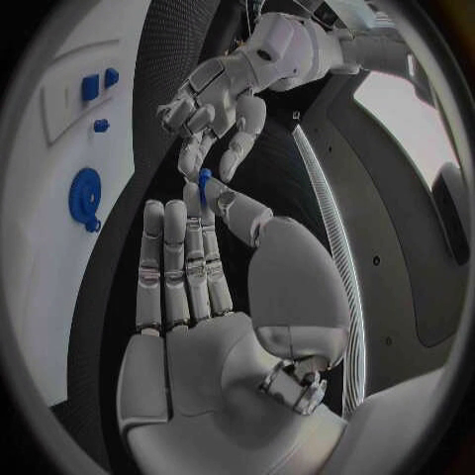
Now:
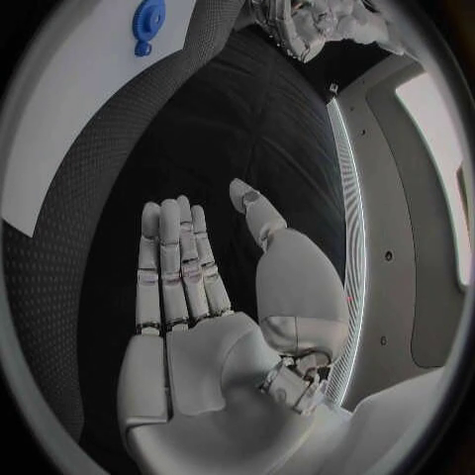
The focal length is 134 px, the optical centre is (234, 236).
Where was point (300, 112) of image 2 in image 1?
[267, 153]
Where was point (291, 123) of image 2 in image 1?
[259, 169]
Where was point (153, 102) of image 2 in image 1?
[119, 233]
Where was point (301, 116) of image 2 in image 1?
[268, 156]
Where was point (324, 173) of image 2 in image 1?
[298, 205]
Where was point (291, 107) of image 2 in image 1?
[258, 151]
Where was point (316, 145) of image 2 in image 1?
[287, 181]
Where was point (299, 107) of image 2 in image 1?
[265, 148]
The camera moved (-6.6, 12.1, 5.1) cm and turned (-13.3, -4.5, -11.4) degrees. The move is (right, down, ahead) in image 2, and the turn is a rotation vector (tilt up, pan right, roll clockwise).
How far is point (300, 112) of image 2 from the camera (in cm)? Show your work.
Match in image 1: (267, 153)
Lens distortion: too large to triangulate
Depth ~ 120.2 cm
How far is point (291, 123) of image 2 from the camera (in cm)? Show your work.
Match in image 1: (259, 169)
Lens distortion: too large to triangulate
Depth ~ 105.8 cm
